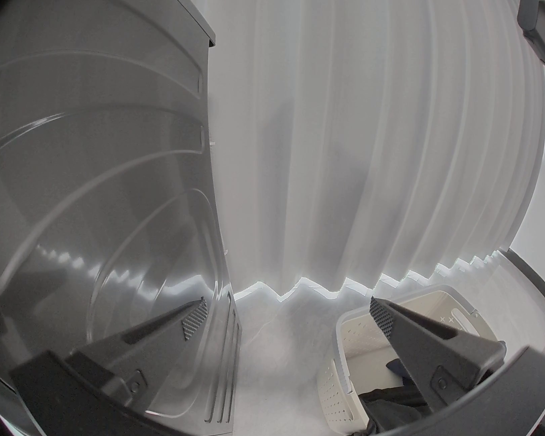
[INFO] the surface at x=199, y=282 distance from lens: 0.250 meters
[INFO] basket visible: true
